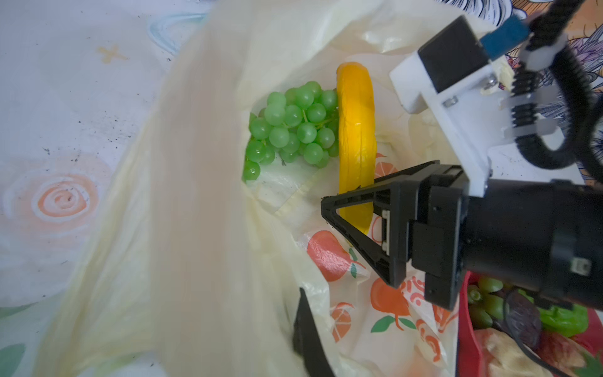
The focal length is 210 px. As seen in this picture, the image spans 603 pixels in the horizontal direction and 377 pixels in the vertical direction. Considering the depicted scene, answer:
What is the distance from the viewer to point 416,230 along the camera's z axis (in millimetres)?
119

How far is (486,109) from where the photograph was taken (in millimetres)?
112

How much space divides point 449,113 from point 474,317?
0.217 meters

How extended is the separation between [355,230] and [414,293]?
0.239ft

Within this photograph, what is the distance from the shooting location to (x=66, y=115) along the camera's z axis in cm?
17.3

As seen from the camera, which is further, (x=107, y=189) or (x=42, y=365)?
(x=107, y=189)

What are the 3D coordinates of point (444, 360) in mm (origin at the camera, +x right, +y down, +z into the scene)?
(112, 125, 158)

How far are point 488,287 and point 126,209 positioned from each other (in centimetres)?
34.7

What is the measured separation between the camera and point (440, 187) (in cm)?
10.9

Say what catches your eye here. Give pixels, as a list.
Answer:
- plastic bag (202, 228)

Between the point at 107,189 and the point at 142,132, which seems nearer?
the point at 107,189

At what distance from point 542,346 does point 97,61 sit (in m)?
0.498

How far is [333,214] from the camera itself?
7.14 inches

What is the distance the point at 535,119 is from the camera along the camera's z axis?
10.0cm

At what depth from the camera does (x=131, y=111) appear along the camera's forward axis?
0.192 metres

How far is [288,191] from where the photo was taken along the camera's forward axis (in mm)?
219

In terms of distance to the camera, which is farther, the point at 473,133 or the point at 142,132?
the point at 142,132

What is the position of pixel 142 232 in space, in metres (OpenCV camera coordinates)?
(-0.117, 0.036, 0.164)
